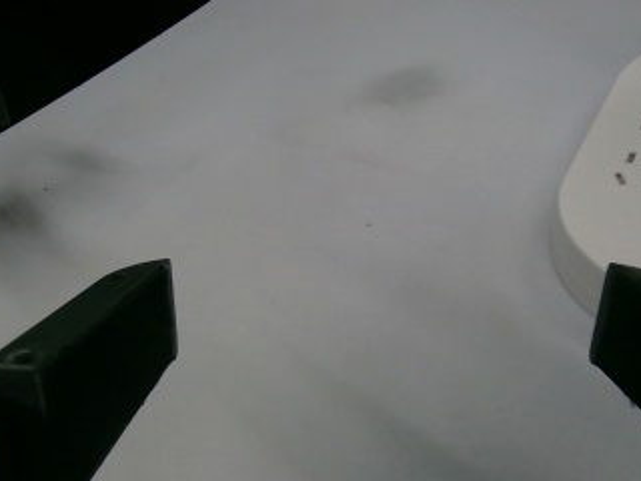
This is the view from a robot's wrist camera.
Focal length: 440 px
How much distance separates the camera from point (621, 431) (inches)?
It's 5.6 in away.
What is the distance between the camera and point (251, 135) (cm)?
Looks like 34.1 cm.
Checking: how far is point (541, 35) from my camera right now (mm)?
About 314 mm from the camera.
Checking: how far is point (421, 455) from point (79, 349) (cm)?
It comes to 13.2 cm.
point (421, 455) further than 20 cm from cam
no
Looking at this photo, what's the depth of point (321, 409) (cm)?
18.0 cm, roughly.
